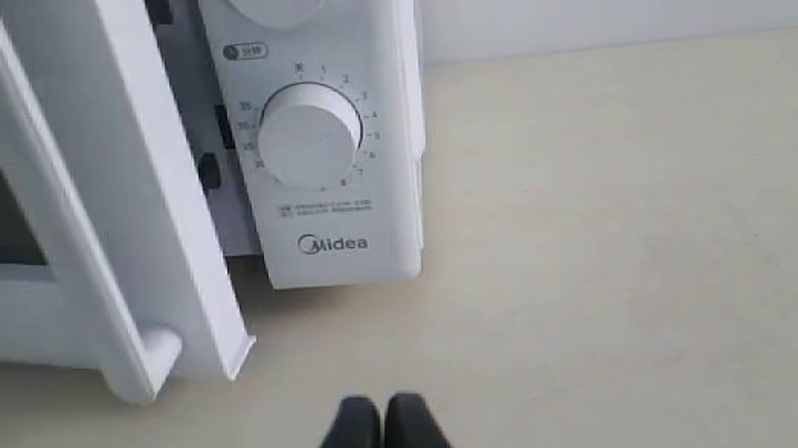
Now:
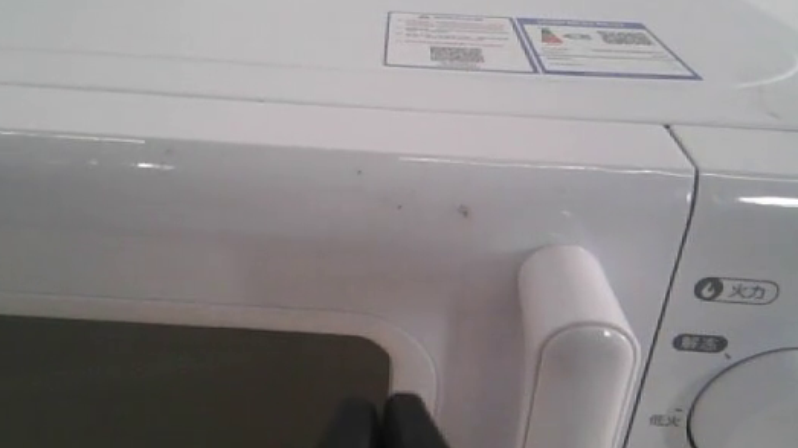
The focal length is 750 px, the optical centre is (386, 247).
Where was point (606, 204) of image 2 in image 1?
out of view
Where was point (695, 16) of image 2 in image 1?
out of view
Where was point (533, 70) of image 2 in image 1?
out of view
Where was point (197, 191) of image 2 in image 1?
out of view
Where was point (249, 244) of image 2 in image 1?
out of view
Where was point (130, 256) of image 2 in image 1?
out of view
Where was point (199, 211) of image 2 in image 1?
out of view
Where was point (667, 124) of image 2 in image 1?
out of view
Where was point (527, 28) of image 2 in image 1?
out of view
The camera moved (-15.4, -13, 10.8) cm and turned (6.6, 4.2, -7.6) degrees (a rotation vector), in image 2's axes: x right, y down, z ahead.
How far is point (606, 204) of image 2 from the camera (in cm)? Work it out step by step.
Same point in image 1: out of view, so can't triangulate
Estimated depth: about 17.0 cm
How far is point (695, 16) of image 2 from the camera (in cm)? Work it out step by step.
Same point in image 1: out of view, so can't triangulate
Estimated depth: about 29.6 cm
